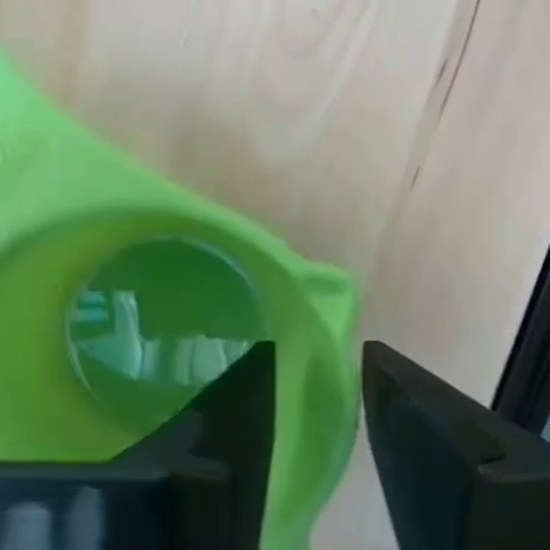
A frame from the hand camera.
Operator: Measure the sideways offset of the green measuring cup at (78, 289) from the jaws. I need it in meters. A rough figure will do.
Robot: left by 0.06 m
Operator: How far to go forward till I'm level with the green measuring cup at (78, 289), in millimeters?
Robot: ~15 mm
